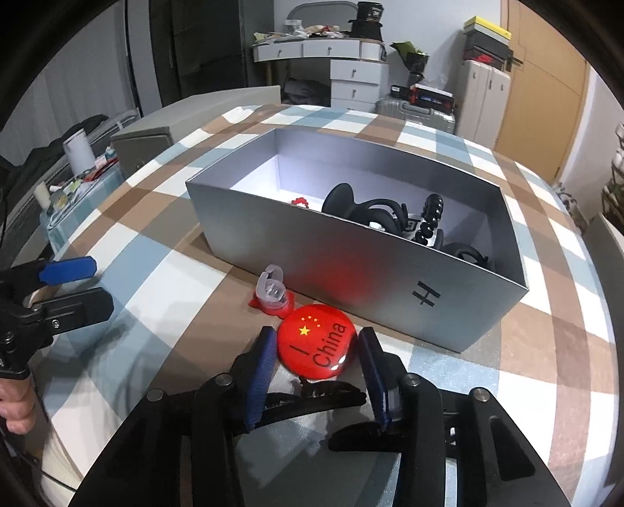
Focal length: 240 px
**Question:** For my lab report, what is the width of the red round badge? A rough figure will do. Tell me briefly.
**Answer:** 0.04 meters or so.

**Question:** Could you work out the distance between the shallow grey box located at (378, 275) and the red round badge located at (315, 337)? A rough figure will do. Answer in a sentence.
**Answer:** I'd say 0.05 meters.

